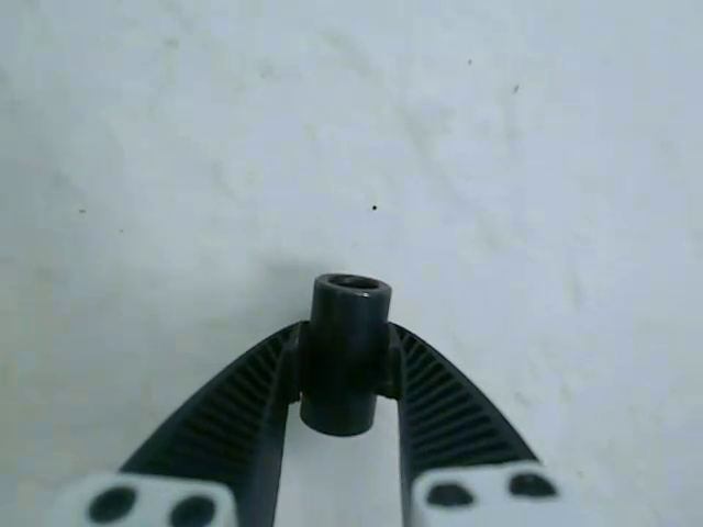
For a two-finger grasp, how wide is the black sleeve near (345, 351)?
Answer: Around 1.9 cm across.
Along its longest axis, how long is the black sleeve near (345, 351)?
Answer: I'd say 3.9 cm.
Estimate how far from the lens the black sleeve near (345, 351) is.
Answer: Somewhere near 11.5 cm.
